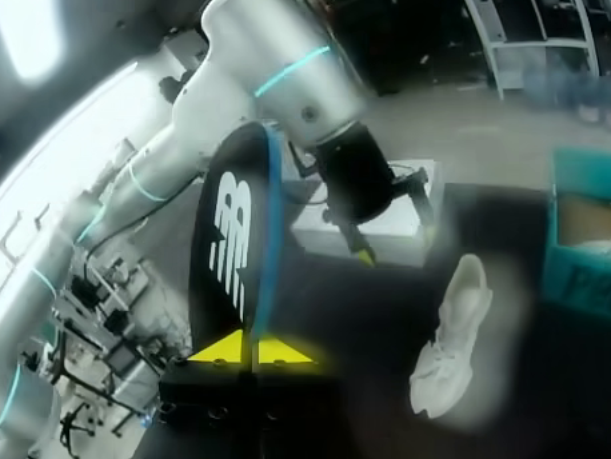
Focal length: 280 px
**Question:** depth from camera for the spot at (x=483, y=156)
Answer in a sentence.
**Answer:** I'd say 1.8m.

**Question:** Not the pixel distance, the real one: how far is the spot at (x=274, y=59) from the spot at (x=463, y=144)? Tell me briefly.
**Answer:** Close to 2.3m.

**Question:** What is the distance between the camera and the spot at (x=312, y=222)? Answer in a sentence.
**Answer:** I'd say 0.8m.

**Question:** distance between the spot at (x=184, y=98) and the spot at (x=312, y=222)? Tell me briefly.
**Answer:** Somewhere around 0.6m.

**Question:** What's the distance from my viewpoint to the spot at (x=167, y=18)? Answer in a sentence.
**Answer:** The spot at (x=167, y=18) sits about 3.5m away.

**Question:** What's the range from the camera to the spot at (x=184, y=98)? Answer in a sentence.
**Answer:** Its depth is about 0.3m.

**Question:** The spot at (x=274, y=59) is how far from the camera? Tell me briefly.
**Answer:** Maybe 0.2m.

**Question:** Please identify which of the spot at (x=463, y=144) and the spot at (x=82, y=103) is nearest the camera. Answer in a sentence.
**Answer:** The spot at (x=463, y=144) is nearer the lens.

